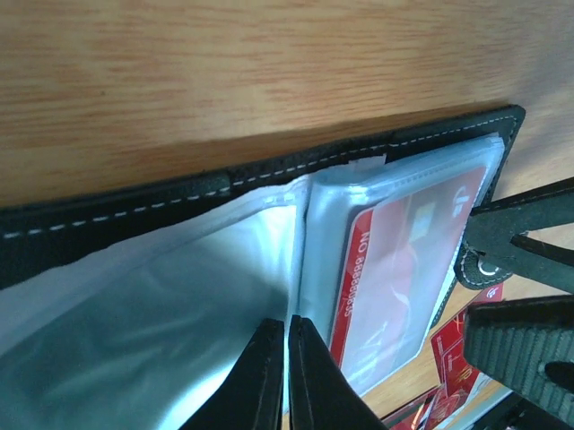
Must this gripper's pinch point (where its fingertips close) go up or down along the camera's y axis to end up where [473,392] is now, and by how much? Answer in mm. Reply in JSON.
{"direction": "down", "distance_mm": 124}

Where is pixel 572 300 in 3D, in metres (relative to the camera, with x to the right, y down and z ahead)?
(0.057, 0.017, 0.069)

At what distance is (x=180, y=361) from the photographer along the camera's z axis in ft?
0.268

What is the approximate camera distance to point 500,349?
7.6 cm

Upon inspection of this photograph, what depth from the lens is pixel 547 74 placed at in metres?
0.110

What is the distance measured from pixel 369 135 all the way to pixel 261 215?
33 mm

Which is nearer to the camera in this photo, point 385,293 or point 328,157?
point 328,157

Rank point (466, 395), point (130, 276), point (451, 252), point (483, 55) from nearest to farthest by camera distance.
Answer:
point (130, 276) → point (483, 55) → point (451, 252) → point (466, 395)

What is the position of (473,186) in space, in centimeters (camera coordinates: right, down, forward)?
(5.5, -0.8, 10.2)

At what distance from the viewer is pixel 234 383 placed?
0.198 ft

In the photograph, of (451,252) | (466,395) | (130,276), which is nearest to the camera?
(130,276)

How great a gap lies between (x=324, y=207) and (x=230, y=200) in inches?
0.81

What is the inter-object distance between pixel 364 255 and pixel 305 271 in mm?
15

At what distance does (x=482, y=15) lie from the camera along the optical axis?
3.26 inches

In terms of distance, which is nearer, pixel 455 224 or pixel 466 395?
pixel 455 224

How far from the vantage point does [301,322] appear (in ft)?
0.287

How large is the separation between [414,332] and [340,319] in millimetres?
52

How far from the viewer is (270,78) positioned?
6.4 cm

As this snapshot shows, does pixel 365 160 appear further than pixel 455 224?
No

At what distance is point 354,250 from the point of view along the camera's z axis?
0.081 m

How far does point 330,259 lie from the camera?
82 millimetres

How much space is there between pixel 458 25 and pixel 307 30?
0.042 meters

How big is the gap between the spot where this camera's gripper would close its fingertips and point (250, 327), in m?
0.013

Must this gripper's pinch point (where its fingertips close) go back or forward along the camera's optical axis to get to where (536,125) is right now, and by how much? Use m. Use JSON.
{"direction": "forward", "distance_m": 0.028}

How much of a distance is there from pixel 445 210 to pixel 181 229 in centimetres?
7.2

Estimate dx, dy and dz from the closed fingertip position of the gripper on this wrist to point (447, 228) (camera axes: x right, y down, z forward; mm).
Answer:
(48, -29, 9)

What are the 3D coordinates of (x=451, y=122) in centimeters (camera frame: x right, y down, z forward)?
(4.5, -2.4, 9.4)
